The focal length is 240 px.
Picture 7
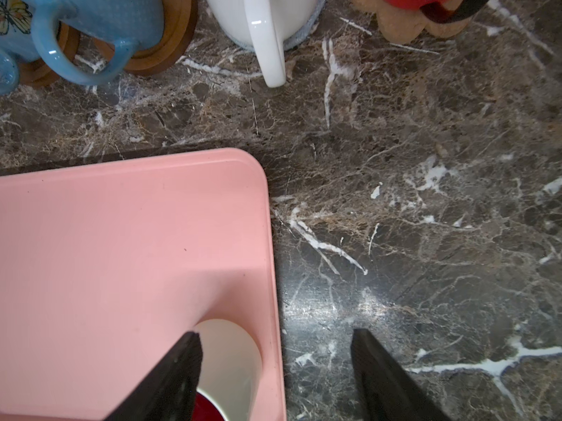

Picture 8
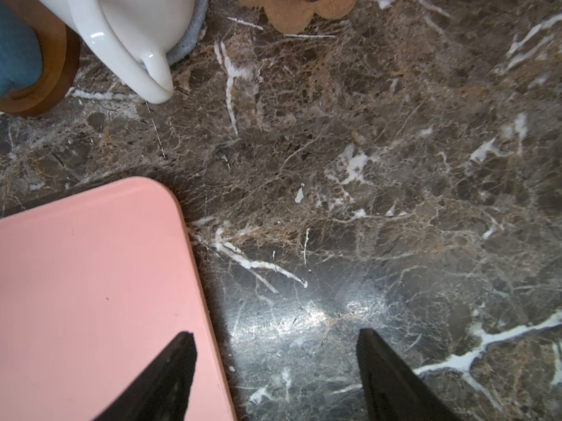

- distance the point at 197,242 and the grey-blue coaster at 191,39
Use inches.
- 6.0 inches
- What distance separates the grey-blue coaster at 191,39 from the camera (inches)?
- 7.2 inches
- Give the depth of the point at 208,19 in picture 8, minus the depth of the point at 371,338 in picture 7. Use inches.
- 3.9 inches
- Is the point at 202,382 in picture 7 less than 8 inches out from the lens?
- Yes
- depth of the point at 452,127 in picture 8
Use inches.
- 6.9 inches
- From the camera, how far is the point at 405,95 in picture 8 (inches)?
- 6.9 inches
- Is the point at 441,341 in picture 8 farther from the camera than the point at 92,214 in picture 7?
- No
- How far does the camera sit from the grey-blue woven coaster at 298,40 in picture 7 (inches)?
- 8.0 inches
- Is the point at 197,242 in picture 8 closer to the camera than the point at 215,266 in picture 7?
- Yes
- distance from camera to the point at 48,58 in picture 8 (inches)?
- 7.5 inches
